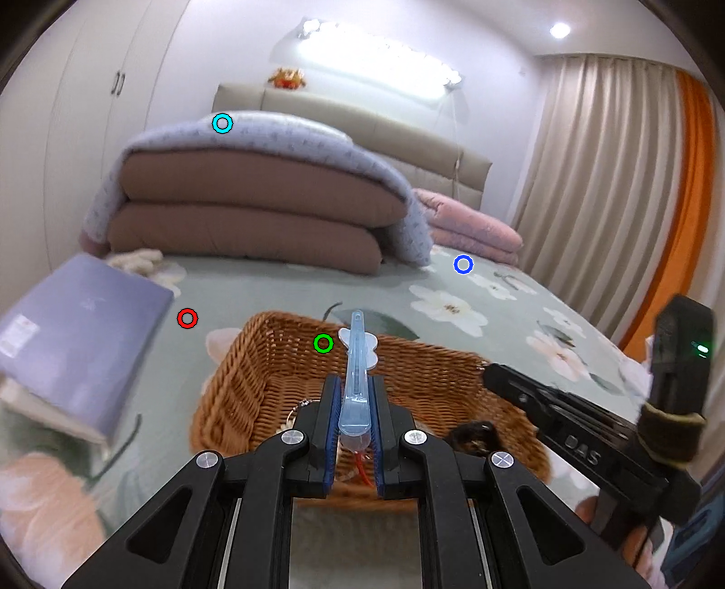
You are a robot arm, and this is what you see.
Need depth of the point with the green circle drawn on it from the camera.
~292 mm
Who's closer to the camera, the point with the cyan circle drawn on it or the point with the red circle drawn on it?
the point with the red circle drawn on it
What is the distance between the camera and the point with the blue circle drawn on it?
~1035 mm
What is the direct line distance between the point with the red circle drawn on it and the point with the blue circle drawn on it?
~975 mm
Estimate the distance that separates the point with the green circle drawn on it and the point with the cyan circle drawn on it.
~467 mm
